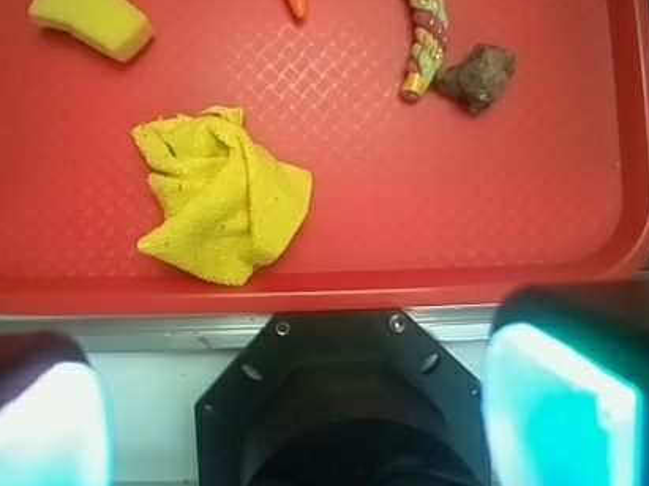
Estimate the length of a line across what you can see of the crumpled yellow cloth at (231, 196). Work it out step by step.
Real span ≈ 7.7 cm
Edge pixels: (159, 200), (312, 192)
Span in pixels = √((312 − 159)² + (200 − 192)²) = 153 px
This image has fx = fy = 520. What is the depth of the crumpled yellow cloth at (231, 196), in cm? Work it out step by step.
Depth = focal length × real span / span in pixels = 520 × 7.7 / 153 = 26.2 cm
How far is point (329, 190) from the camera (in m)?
0.284
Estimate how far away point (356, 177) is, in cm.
28.5
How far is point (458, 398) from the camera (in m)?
0.257
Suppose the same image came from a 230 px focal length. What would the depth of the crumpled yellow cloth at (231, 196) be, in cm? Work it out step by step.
Depth = focal length × real span / span in pixels = 230 × 7.7 / 153 = 11.6 cm
